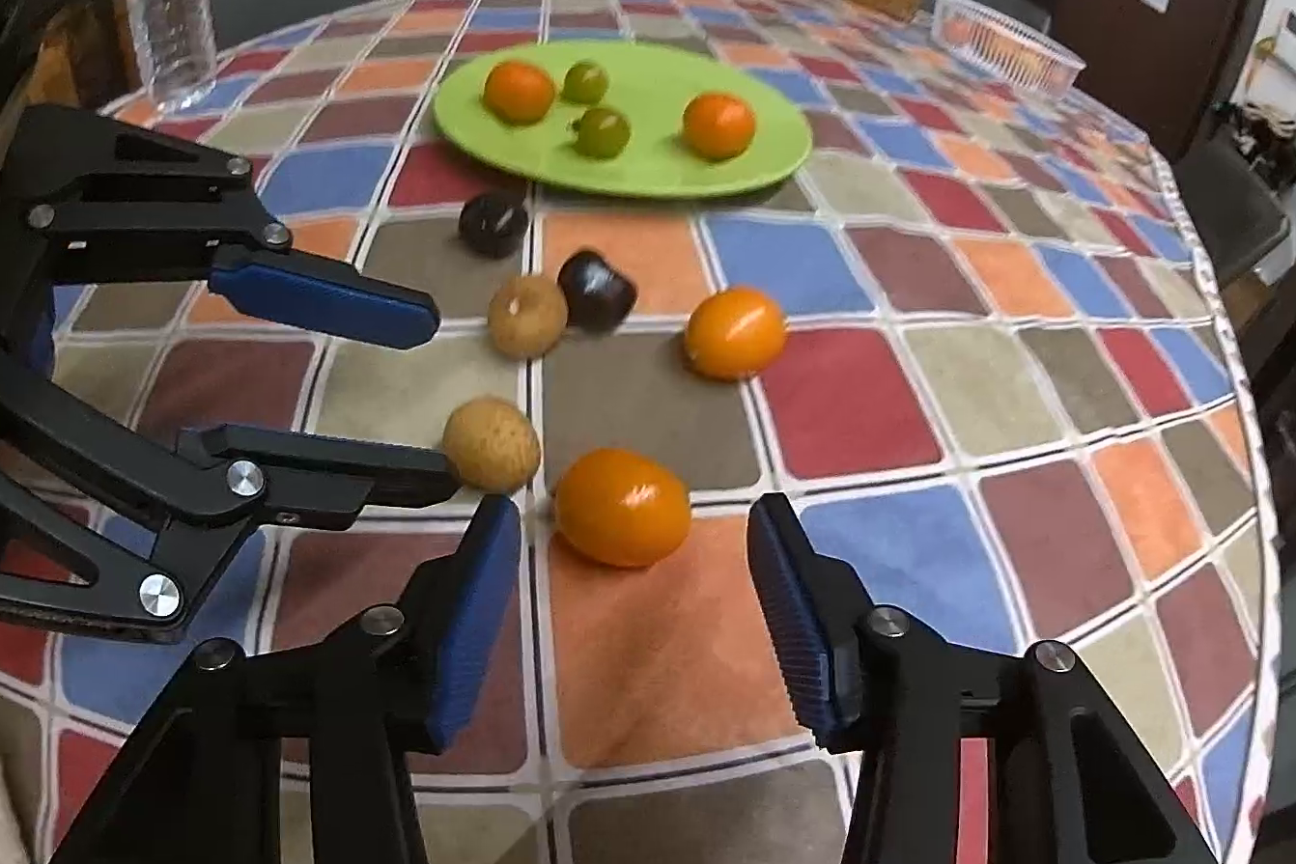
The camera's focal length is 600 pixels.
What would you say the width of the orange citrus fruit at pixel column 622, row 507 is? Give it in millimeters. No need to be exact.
Roughly 35 mm.
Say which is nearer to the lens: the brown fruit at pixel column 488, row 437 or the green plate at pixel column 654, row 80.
The brown fruit.
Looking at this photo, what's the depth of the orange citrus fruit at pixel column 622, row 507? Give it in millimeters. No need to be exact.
Roughly 142 mm.
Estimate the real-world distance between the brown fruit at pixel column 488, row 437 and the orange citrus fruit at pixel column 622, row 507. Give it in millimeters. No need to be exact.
Roughly 42 mm.
